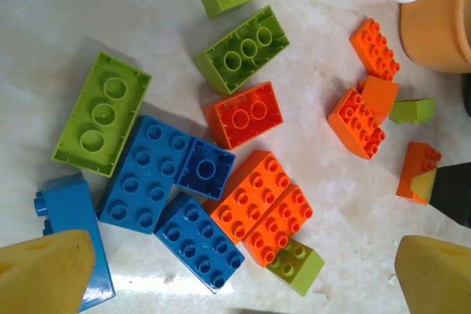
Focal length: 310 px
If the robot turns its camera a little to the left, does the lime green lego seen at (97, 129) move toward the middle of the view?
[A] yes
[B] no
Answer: [A] yes
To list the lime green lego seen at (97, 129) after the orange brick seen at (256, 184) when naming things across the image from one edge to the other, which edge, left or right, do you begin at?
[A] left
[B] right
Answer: [B] right
